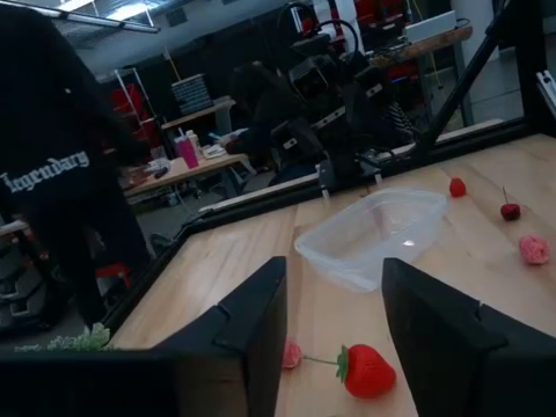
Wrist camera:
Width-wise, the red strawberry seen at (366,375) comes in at 4.5 centimeters.
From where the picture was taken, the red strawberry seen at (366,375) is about 28.6 centimeters away.
